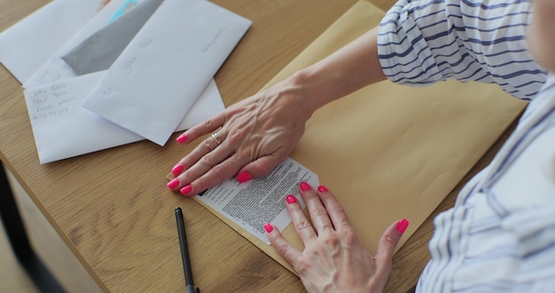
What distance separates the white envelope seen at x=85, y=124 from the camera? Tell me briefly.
96.9 centimeters from the camera.
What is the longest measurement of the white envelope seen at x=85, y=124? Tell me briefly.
close to 21.5 centimeters
